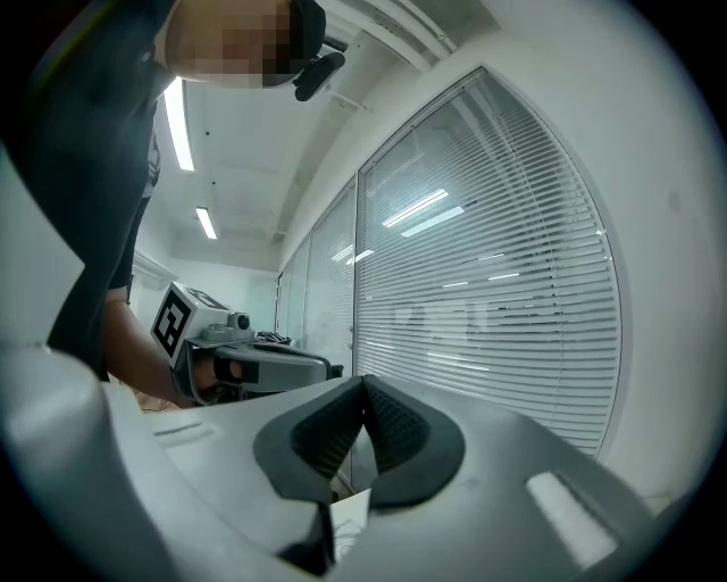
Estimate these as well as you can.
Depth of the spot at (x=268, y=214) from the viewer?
The spot at (x=268, y=214) sits about 334.0 centimeters away.
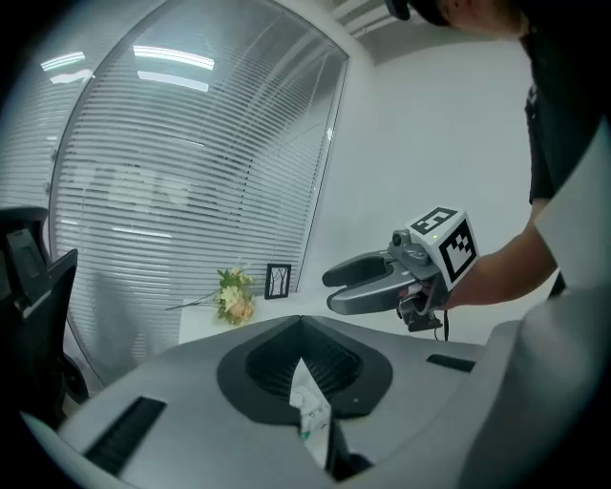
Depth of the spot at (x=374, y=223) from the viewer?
The spot at (x=374, y=223) sits about 71.9 centimeters away.
